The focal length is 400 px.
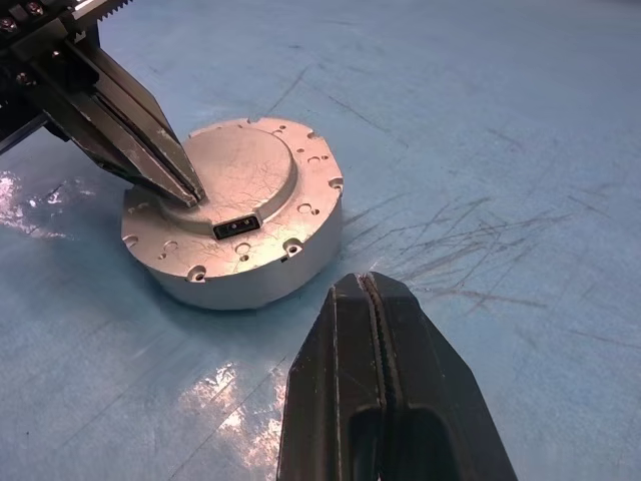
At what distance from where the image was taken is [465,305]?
0.185 m

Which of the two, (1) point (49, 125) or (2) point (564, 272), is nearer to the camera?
(1) point (49, 125)

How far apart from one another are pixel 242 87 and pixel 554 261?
10.07 inches

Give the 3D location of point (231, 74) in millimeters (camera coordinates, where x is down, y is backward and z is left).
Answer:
(-143, -333, 72)

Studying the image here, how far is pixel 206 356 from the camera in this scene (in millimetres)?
171

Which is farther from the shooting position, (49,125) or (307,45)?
(307,45)

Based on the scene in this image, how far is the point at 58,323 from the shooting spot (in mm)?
188

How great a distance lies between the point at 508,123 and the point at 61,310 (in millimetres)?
296

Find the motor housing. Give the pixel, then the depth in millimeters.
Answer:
[239, 270], 149 millimeters

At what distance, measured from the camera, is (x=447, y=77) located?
31.7cm

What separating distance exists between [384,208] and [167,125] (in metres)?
0.122

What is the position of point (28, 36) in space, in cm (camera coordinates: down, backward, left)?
(-7.4, -13.9, 10.3)

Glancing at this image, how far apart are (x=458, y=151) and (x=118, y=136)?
20.0 centimetres

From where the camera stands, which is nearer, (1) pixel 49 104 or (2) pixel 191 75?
(1) pixel 49 104

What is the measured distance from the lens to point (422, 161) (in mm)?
249

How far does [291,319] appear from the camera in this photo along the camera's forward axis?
17.5cm

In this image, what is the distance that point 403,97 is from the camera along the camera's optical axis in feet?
0.983

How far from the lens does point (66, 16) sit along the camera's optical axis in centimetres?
14.4
